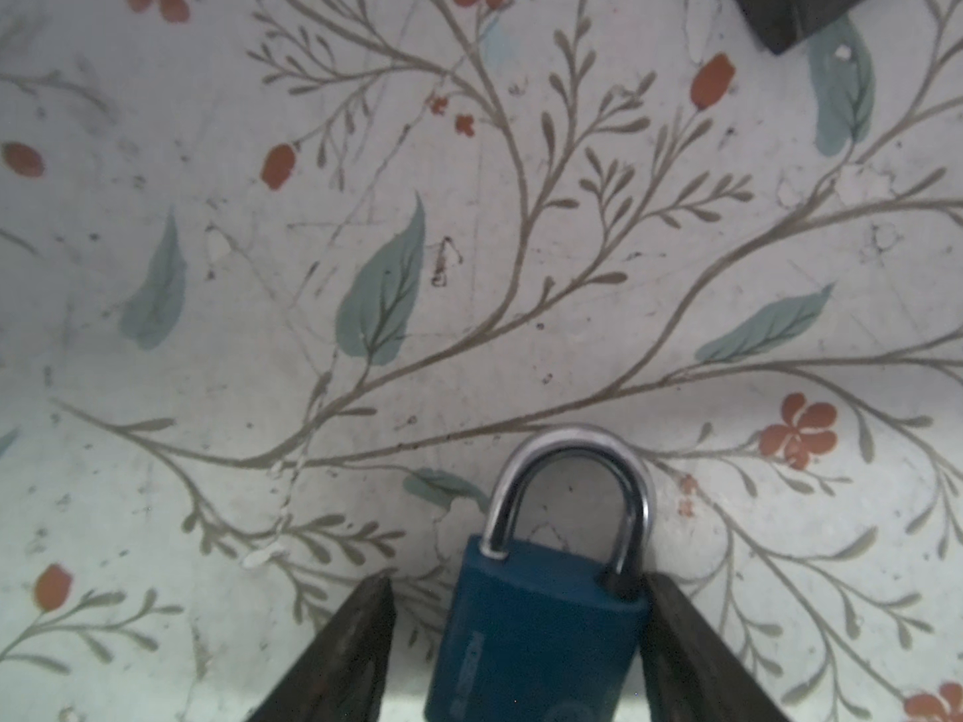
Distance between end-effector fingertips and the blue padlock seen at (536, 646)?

1.1 cm

